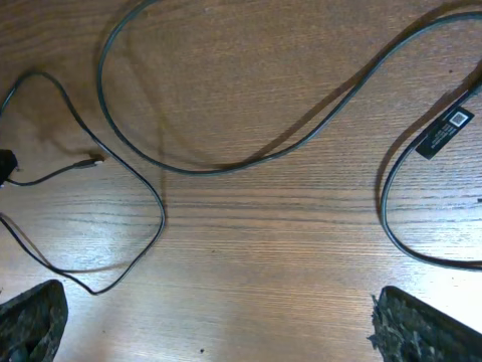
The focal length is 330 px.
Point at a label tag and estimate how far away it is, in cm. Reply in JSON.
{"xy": [446, 126], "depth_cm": 20.6}
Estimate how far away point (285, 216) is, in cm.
26.7
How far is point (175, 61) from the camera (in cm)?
24.8
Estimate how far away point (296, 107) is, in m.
0.234
